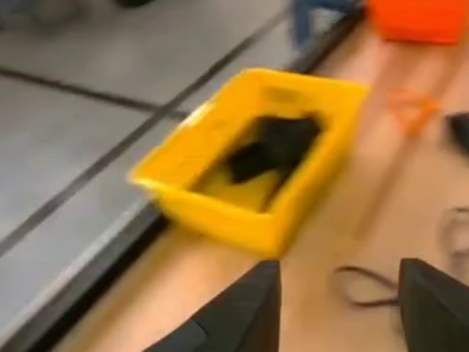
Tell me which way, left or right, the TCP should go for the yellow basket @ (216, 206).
Left.
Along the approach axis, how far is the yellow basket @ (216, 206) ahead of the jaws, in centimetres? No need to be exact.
Roughly 17 centimetres.
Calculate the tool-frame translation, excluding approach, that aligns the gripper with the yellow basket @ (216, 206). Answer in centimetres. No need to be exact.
Left: 6 centimetres, down: 4 centimetres.
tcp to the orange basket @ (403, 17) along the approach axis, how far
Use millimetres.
Roughly 431 millimetres.
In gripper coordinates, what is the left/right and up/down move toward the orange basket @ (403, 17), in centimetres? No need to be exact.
Right: 9 centimetres, up: 7 centimetres.
